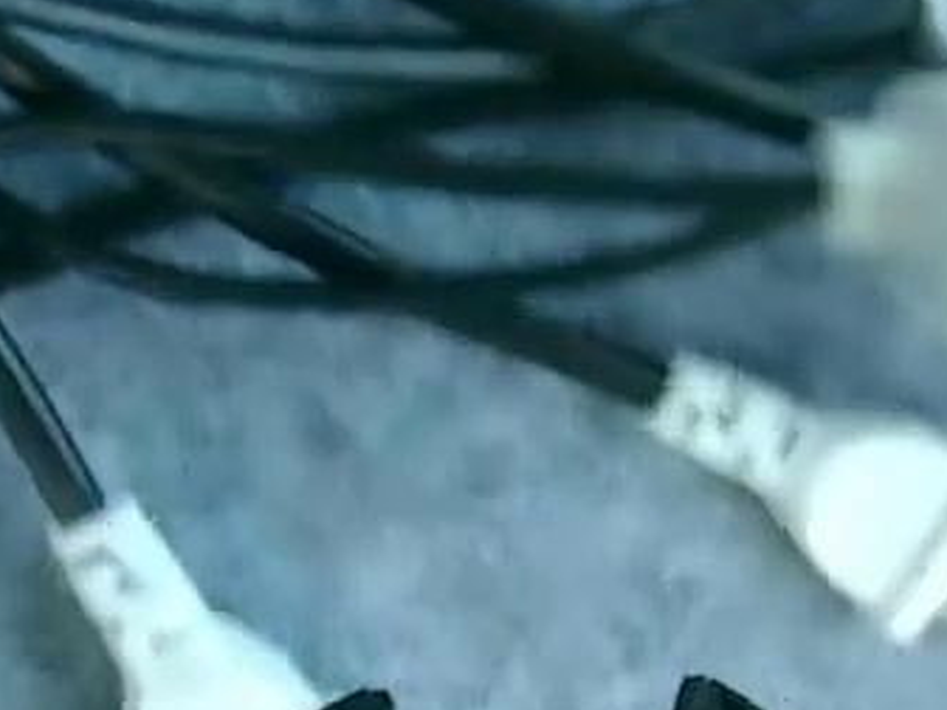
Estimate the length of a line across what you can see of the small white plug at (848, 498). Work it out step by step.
Actual size ≈ 1.8 cm
Edge pixels: (803, 551), (915, 421)
Size in the image = √((915 − 803)² + (551 − 421)²) = 172 px
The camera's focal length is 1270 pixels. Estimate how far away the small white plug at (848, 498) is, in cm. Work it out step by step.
Depth = focal length × actual size / size in the image = 1270 × 1.8 / 172 = 13.3 cm
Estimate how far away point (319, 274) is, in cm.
13.0
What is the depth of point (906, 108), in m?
0.108
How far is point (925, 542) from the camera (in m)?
0.139
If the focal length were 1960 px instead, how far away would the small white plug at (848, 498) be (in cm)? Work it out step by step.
Depth = focal length × actual size / size in the image = 1960 × 1.8 / 172 = 20.5 cm
